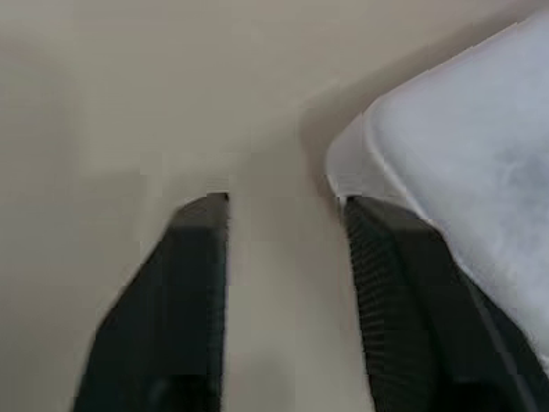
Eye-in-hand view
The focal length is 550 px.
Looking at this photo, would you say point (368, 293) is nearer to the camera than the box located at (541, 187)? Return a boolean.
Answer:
true
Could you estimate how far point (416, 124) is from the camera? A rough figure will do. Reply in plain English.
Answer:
Around 150 mm.
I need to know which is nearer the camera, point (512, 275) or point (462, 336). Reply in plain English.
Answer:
It looks like point (462, 336) is nearer.
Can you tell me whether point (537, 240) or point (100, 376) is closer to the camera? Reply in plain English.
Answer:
Looks like point (100, 376).
